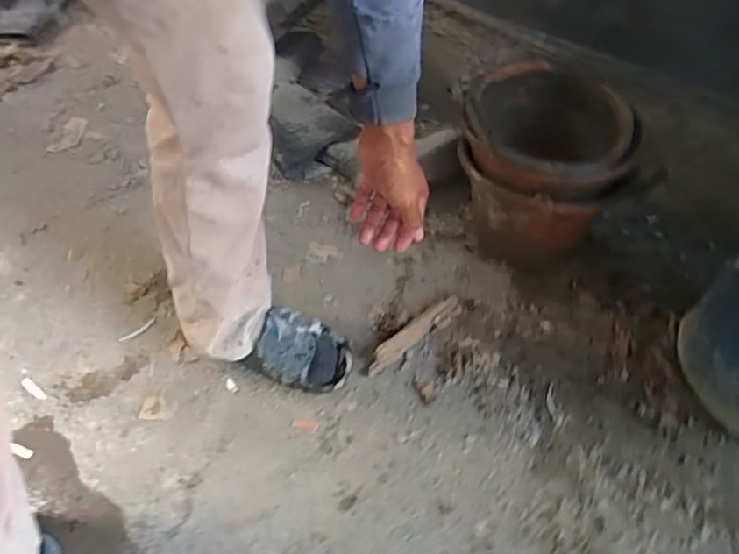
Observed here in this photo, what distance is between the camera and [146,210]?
3.668 feet

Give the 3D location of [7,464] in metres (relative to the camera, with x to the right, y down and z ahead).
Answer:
(-0.393, 0.204, 0.619)

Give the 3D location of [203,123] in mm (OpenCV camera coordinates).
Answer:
(-160, -149, 544)

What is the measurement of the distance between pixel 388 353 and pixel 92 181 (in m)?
0.757

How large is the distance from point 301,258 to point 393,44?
23.14 inches

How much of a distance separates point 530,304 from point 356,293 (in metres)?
0.312

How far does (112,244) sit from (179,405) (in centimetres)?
38.9

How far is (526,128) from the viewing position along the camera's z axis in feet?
3.268

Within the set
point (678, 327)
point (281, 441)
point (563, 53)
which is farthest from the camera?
point (563, 53)

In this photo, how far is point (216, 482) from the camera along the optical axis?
0.782 meters

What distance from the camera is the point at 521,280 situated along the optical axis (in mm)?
1014

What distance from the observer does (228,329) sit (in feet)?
2.706

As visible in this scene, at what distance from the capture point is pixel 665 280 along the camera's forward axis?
101.9 centimetres

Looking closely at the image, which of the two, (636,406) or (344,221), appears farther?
(344,221)

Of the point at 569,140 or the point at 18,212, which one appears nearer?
the point at 569,140

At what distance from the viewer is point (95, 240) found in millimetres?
1087

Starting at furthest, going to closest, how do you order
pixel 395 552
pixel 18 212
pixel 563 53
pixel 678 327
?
1. pixel 18 212
2. pixel 563 53
3. pixel 678 327
4. pixel 395 552

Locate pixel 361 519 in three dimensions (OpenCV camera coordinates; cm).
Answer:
(-1.0, 32.5, 74.8)

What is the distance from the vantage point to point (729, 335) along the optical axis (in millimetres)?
745

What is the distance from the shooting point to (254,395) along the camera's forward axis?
0.872 meters

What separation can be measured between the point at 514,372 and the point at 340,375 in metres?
0.279

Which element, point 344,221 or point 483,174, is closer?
point 483,174

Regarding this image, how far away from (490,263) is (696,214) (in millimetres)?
394
